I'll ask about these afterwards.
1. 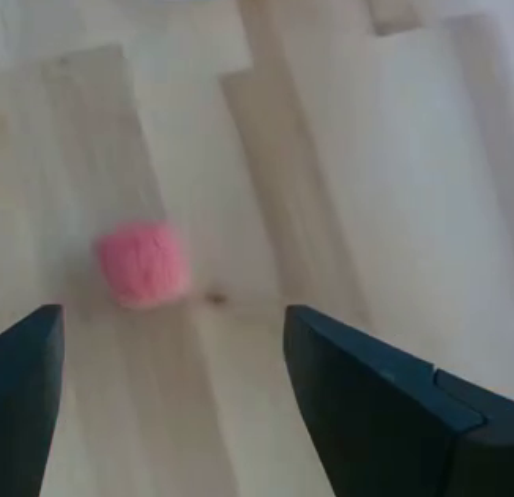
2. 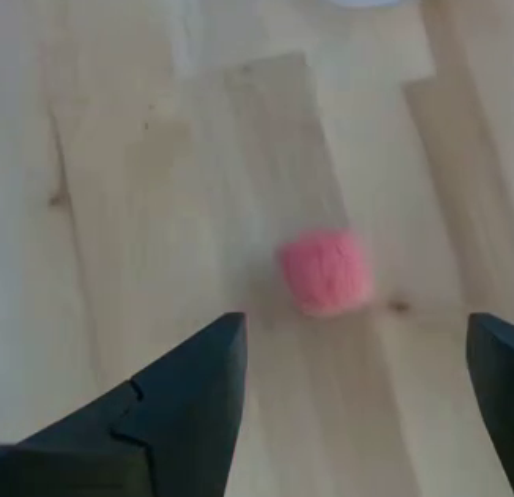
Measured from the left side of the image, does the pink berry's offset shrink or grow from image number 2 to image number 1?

Shrink.

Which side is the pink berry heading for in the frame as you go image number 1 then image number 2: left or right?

Right.

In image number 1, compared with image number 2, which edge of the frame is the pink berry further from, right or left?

Right.

